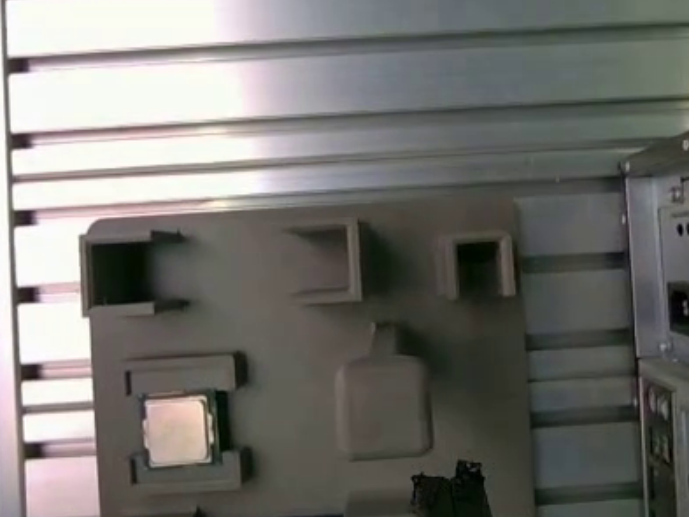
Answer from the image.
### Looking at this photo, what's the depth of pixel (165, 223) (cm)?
~36.6 centimeters

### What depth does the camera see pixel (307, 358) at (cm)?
~35.8 centimeters

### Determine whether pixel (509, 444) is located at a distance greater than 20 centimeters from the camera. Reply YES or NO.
YES

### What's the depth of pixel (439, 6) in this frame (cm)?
~36.0 centimeters

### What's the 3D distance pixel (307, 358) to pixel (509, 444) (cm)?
~11.2 centimeters

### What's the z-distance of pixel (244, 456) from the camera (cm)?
~35.6 centimeters

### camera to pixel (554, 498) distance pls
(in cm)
~35.5 centimeters

